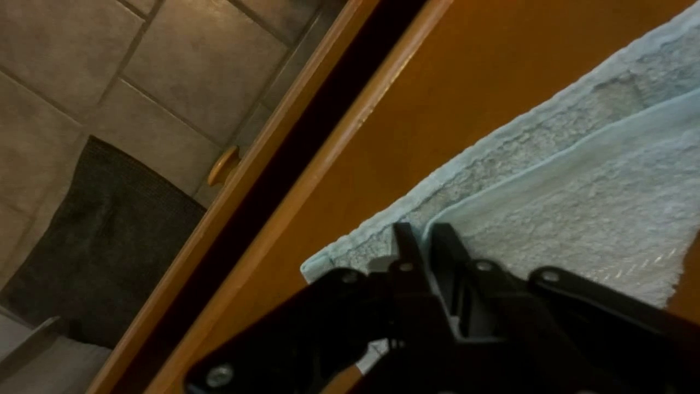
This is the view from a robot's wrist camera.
(1) What is the depth value of the towel at (590, 213)? Report lengths in millimeters.
Solution: 178 millimetres.
(2) how far away is pixel (30, 163) from the camera in this shot
Report lengths in millimeters.
Solution: 1104 millimetres.
(3) Which one is less deep in the scene, pixel (402, 244) or pixel (130, 86)?
Solution: Pixel (402, 244).
